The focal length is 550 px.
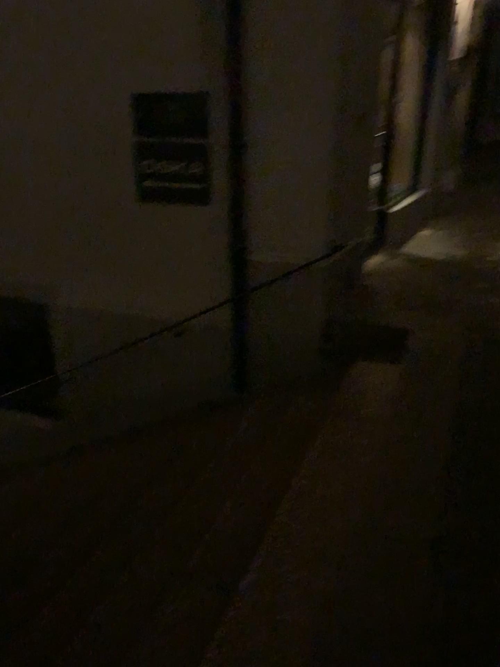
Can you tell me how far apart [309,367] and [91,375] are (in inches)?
77.9

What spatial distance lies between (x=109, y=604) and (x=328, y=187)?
8.78 ft

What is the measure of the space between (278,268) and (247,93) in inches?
44.3

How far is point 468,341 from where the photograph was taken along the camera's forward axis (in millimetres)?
3379

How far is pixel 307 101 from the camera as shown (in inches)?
131

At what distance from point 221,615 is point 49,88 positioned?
357cm

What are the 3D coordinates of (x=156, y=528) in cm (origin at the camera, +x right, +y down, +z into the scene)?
(-47, 102, 277)

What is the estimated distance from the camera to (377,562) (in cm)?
176

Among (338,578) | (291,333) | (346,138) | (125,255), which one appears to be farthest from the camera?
(125,255)

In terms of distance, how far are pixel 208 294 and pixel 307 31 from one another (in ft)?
5.99

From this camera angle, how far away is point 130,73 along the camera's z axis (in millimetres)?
3629

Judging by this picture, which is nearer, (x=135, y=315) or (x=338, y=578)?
(x=338, y=578)

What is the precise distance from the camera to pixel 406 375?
9.78 feet

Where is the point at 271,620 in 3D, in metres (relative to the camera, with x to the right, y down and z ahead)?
(0.07, 0.93, 1.74)

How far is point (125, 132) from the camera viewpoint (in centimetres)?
380

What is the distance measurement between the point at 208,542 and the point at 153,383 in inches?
92.0

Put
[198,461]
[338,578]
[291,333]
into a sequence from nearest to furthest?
1. [338,578]
2. [198,461]
3. [291,333]

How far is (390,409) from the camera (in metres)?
2.78

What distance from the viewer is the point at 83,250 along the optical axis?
4.29 m

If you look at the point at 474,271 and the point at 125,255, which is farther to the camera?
the point at 474,271

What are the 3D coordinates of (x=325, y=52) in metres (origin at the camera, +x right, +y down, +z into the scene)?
(0.45, -1.63, 3.27)

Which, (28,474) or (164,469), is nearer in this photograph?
(164,469)

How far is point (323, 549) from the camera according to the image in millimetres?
1988
